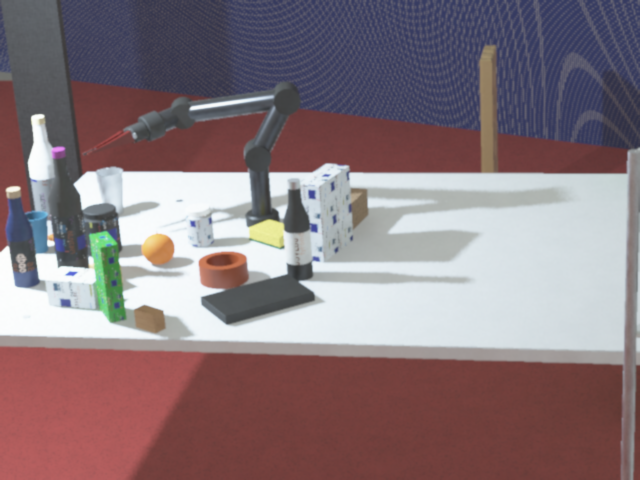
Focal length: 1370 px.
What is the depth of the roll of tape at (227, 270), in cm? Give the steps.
True span ≈ 10.8 cm
Endpoints: (199, 270), (247, 270)
Span in the image = 247 - 199 = 48 px
Depth = focal length * true span / span in the image = 1370 * 10.8 / 48 = 308.3 cm
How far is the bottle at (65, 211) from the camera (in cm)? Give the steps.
True span ≈ 28.2 cm
Endpoints: (57, 148), (73, 267)
Span in the image = sqrt((73 - 57)^2 + (267 - 148)^2) = 120 px
Depth = focal length * true span / span in the image = 1370 * 28.2 / 120 = 321.9 cm
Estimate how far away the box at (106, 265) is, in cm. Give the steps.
True span ≈ 19.5 cm
Endpoints: (102, 232), (113, 322)
Span in the image = sqrt((113 - 102)^2 + (322 - 232)^2) = 91 px
Depth = focal length * true span / span in the image = 1370 * 19.5 / 91 = 293.6 cm
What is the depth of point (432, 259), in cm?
317.4
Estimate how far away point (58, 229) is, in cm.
316.4
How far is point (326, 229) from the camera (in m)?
3.186
